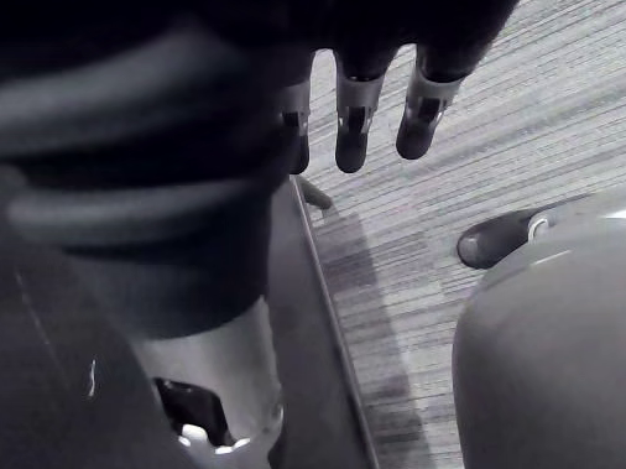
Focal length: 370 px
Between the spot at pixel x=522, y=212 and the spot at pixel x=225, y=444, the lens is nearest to the spot at pixel x=225, y=444.
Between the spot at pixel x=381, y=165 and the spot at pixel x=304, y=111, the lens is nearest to the spot at pixel x=304, y=111.
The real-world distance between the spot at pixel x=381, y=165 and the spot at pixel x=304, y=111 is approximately fifty centimetres.
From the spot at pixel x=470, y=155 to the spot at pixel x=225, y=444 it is fifty-nine centimetres.
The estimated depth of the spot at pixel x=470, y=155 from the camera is fifty-eight centimetres.
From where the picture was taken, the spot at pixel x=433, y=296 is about fifty-eight centimetres away.
